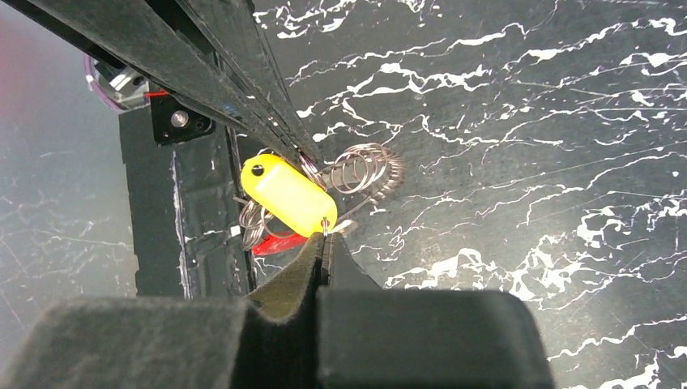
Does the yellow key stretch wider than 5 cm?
Nope

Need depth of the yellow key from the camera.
Looks like 15.2 cm.

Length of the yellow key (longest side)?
About 4.8 cm, I think.

